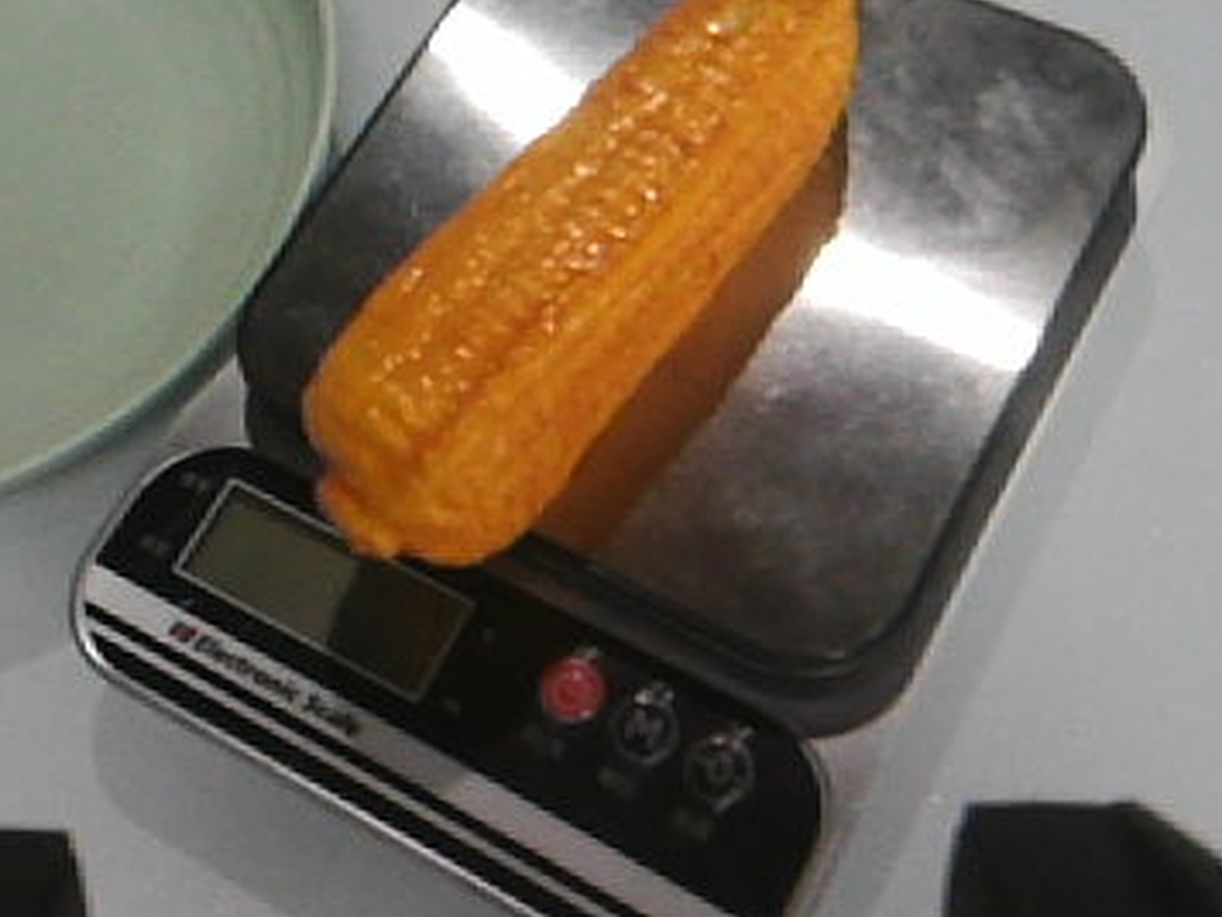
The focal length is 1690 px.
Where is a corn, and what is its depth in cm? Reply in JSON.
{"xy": [499, 348], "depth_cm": 26.9}
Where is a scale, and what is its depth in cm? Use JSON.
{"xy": [605, 722], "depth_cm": 29.7}
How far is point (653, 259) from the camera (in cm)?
28.0
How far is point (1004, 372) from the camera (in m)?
0.30
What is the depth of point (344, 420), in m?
0.27
